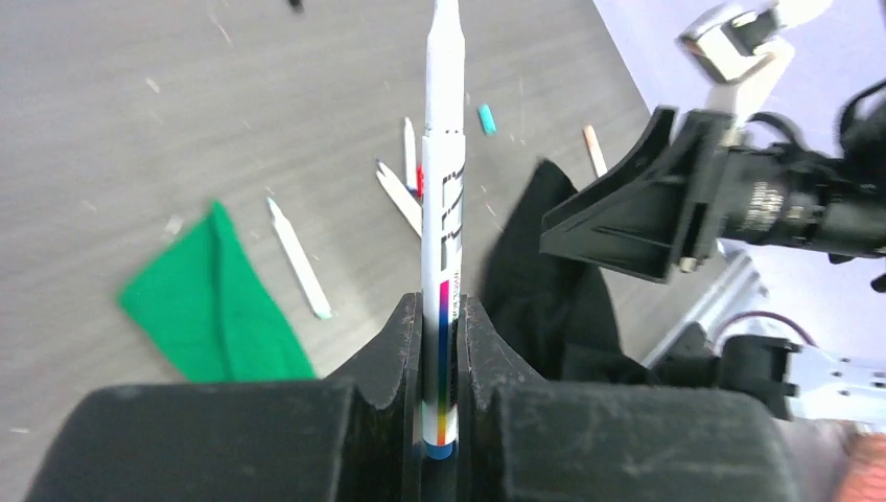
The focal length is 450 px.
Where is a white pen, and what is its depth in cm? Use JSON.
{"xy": [281, 224], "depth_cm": 39.0}
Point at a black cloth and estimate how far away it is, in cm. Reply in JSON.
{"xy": [545, 300], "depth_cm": 49.3}
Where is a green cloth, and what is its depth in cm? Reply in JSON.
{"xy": [197, 300], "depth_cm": 34.2}
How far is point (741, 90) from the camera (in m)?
0.250
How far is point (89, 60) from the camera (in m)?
0.350
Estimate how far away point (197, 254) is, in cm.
35.2
